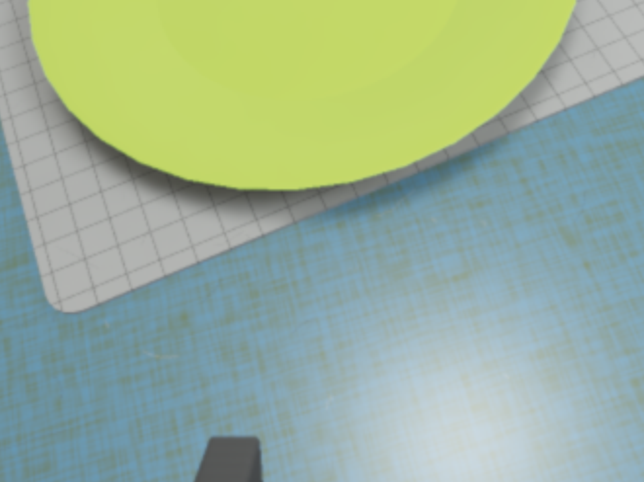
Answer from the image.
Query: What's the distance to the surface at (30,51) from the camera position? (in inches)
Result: That's 17.1 inches.
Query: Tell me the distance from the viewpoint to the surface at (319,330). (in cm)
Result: 35.3 centimeters from the camera.
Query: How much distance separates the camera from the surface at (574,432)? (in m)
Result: 0.321 meters, roughly.
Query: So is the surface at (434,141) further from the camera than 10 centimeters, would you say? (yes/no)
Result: yes
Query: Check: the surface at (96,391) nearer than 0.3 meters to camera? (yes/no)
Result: no
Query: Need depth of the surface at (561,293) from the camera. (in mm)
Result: Roughly 344 millimeters.
